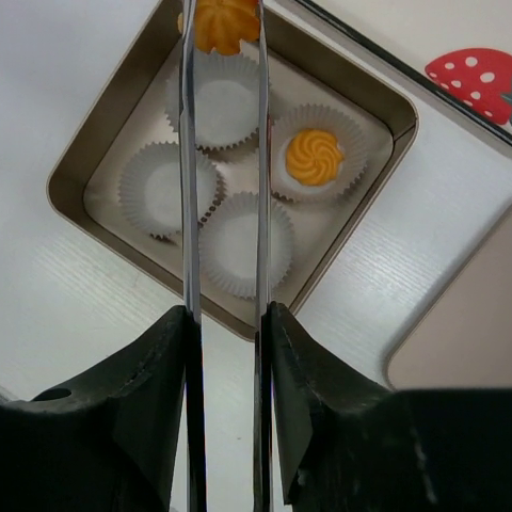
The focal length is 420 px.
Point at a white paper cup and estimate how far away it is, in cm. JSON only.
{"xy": [307, 116], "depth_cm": 29.9}
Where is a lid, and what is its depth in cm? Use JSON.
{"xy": [499, 59], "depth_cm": 30.3}
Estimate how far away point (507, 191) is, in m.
0.308
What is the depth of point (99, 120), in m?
0.285
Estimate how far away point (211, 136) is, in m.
0.317
